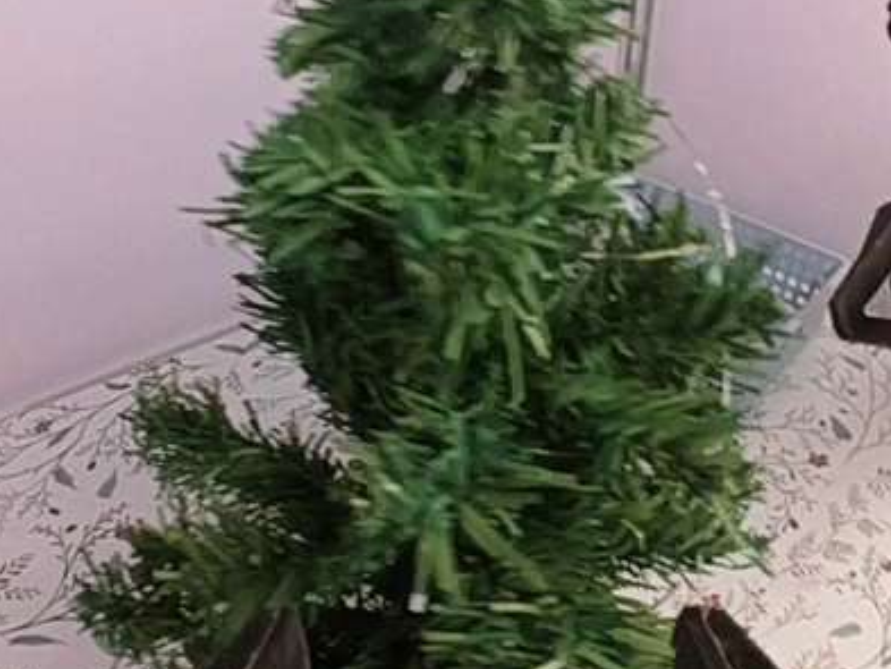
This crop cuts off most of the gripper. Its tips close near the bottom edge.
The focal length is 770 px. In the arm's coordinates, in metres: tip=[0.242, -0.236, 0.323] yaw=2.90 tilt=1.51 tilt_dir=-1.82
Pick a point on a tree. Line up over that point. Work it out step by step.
Tree: pixel (511, 339)
Spot straight below the gripper: below the picture
Offset right in the picture ≈ 0.005 m
Offset up in the picture ≈ 0.065 m
Picture right, in the arm's axes = (cos(yaw), sin(yaw)) = (cos(2.90), sin(2.90)) = (-0.971, 0.239)
Picture up, in the arm's axes = (-sin(yaw), cos(yaw)) = (-0.239, -0.971)
Move = offset right × picture right + offset up × picture up = 0.005 × (-0.971, 0.239) + 0.065 × (-0.239, -0.971) = (-0.020, -0.062) m
New position = tip + move = (0.242, -0.236) + (-0.020, -0.062) = (0.222, -0.298) m
Length of the move = √((-0.020)² + (-0.062)²) = 0.065 m
Lined up before the move (within 0.02 m)? 0.065 ≥ 0.02, so no
